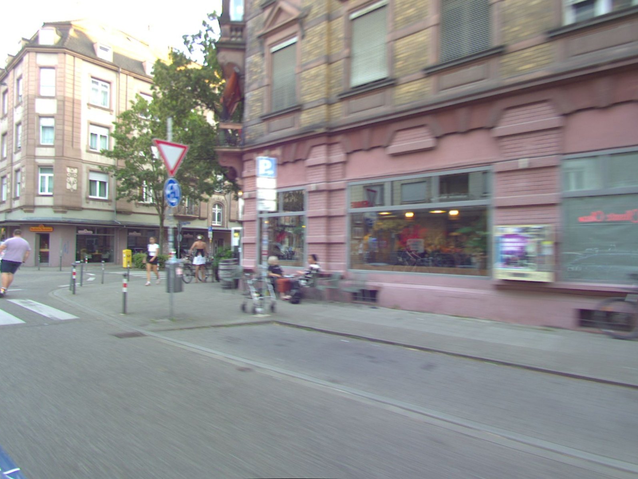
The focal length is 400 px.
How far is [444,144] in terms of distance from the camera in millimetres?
8908

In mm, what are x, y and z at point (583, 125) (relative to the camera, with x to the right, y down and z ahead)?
(4696, -1971, 7385)

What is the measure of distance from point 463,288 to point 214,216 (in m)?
33.1

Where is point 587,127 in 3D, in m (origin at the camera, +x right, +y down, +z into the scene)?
(4.75, -1.92, 7.35)

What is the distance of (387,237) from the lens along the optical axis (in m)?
12.8

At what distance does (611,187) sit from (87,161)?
31944 mm

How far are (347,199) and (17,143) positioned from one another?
104ft

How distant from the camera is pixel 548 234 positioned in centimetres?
733

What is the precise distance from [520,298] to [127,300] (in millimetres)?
9694

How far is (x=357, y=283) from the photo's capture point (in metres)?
9.94

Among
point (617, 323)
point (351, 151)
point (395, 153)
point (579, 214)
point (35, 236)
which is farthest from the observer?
point (35, 236)

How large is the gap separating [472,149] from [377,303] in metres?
3.99

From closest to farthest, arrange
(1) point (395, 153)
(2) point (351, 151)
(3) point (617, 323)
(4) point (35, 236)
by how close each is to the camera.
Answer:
(3) point (617, 323), (1) point (395, 153), (2) point (351, 151), (4) point (35, 236)

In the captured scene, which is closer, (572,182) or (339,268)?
(572,182)

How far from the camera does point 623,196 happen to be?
6994 millimetres

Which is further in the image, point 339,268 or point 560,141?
point 339,268

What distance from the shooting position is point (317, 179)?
10812 mm

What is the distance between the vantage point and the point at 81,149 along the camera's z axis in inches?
1138

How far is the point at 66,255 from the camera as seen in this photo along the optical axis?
27840mm

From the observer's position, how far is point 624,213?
23.0 ft

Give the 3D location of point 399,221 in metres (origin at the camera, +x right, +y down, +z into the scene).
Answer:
(3.09, -0.66, 15.52)

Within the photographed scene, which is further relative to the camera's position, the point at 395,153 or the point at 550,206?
the point at 395,153

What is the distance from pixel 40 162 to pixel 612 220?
32.9 m
